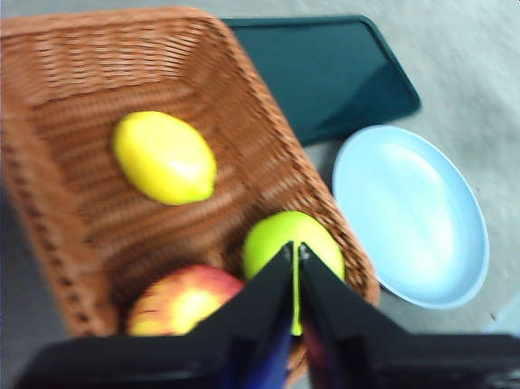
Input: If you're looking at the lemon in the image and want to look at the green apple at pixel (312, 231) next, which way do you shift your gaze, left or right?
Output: right
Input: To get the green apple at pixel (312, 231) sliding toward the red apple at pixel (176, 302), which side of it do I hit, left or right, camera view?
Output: right
